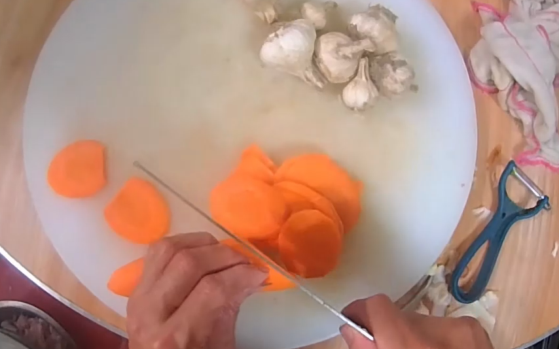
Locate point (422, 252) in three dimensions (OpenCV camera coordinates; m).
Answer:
(0.124, 0.065, 0.326)

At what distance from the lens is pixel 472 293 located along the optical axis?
337 millimetres

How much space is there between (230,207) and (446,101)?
21.6 cm

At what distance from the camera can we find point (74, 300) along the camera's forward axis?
33.2 cm

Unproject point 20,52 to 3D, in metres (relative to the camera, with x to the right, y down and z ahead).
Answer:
(-0.282, -0.145, 0.367)

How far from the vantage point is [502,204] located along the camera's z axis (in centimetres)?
35.8

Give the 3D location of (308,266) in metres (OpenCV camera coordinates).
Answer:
(0.023, 0.071, 0.309)

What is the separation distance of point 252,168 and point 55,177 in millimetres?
178

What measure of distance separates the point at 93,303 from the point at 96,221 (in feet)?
0.260

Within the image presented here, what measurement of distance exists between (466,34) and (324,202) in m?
0.265

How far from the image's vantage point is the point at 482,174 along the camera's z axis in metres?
0.372

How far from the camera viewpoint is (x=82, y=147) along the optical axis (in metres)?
0.326

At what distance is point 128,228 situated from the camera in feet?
1.035

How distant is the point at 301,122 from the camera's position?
340 mm

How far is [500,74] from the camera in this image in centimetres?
35.3

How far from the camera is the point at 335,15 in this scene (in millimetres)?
353

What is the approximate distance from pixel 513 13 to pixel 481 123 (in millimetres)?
149

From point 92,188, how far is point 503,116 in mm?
411
